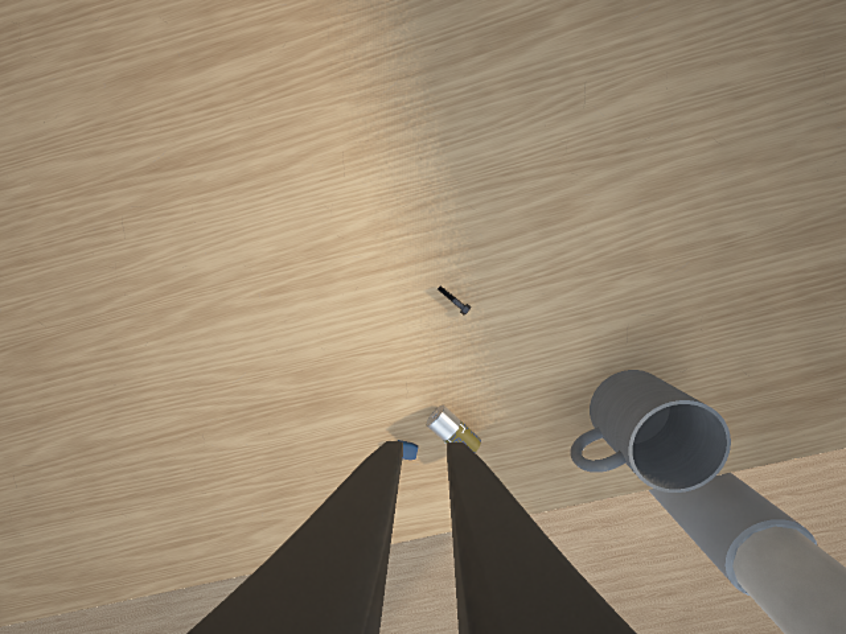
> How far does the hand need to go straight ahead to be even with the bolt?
21.2 cm.
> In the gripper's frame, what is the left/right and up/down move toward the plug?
Left: 1.9 cm, down: 11.2 cm.
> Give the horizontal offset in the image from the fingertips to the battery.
Right: 2.3 cm.
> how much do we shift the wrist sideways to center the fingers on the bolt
Right: 2.5 cm.
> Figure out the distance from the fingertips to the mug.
31.8 cm.
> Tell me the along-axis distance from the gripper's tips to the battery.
20.0 cm.
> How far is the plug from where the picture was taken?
37.9 cm.
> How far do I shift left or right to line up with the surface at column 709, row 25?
Right: 23.1 cm.
